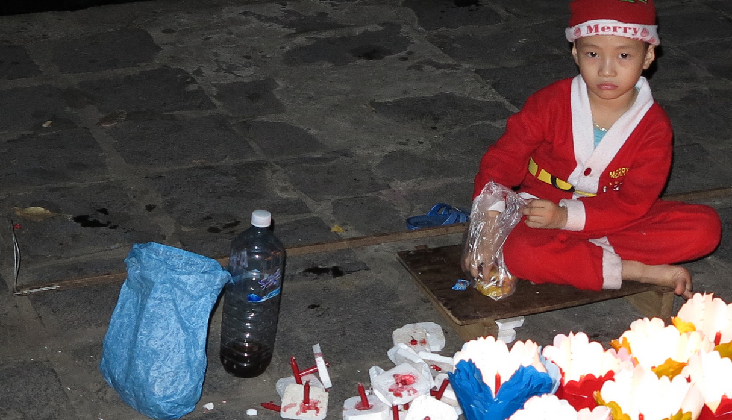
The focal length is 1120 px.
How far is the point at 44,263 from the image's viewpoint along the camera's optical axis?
147 inches

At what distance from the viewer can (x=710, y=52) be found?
18.4 ft

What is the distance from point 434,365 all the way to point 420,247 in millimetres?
570

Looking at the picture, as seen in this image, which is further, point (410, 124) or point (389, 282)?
point (410, 124)

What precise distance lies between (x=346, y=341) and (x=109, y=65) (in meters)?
2.49

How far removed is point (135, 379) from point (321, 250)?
1.03 metres

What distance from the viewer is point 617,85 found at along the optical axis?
3258 mm

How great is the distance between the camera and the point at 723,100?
506cm

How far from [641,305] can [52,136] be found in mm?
2499

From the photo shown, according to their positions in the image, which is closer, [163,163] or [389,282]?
[389,282]

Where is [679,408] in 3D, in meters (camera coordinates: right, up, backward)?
(0.79, -0.50, -2.76)

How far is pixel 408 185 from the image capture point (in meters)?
4.29

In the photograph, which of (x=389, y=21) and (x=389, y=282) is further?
(x=389, y=21)

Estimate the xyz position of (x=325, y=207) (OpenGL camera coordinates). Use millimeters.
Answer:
(-149, 8, -4120)

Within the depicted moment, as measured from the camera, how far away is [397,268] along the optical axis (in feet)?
12.2

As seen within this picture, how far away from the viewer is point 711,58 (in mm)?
5529

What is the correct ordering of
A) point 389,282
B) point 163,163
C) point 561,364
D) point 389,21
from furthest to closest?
point 389,21
point 163,163
point 389,282
point 561,364

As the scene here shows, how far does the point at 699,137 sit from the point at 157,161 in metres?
2.26

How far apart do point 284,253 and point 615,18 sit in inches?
46.5

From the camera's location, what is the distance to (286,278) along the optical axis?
367 cm

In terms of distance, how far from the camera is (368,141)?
4657mm

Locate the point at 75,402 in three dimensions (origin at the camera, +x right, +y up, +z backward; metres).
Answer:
(-0.78, -0.52, -3.04)

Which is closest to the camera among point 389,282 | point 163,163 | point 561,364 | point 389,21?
point 561,364
